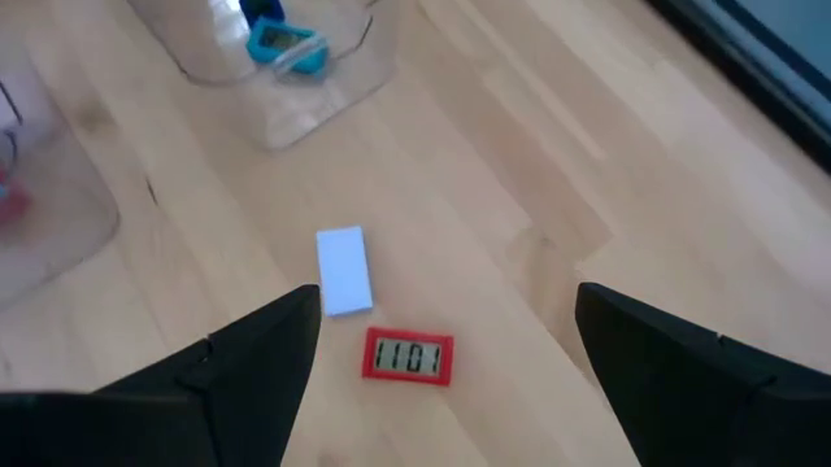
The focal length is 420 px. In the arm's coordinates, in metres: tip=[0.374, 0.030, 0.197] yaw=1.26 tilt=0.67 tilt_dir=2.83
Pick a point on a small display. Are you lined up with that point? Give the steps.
Small display: pixel (408, 356)
Spot straight below the gripper: (426, 343)
Error right in the picture ≈ -0.013 m
Error up in the picture ≈ -0.009 m
Picture right, in the arm's axes = (cos(yaw), sin(yaw)) = (cos(1.26), sin(1.26)) = (0.306, 0.952)
Picture up, in the arm's axes = (-sin(yaw), cos(yaw)) = (-0.952, 0.306)
Move = error right · picture right + error up · picture up = -0.013 · (0.306, 0.952) + (-0.009) · (-0.952, 0.306) = (0.005, -0.015) m
New position = tip + move = (0.374, 0.030) + (0.005, -0.015) = (0.379, 0.015) m
Length of the move = √(0.005² + (-0.015)²) = 0.016 m
Lined up (within 0.02 m)? 0.016 < 0.02, so yes
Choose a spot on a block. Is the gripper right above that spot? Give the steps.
Block: pixel (342, 253)
Spot straight below the gripper: (426, 343)
Error right in the picture ≈ -0.063 m
Error up in the picture ≈ 0.064 m
Picture right, in the arm's axes = (cos(yaw), sin(yaw)) = (cos(1.26), sin(1.26)) = (0.306, 0.952)
Picture up, in the arm's axes = (-sin(yaw), cos(yaw)) = (-0.952, 0.306)
Move = error right · picture right + error up · picture up = -0.063 · (0.306, 0.952) + 0.064 · (-0.952, 0.306) = (-0.080, -0.040) m
New position = tip + move = (0.374, 0.030) + (-0.080, -0.040) = (0.294, -0.010) m
Length of the move = √((-0.080)² + (-0.040)²) = 0.089 m
Lined up (within 0.02 m)? 0.089 ≥ 0.02, so no
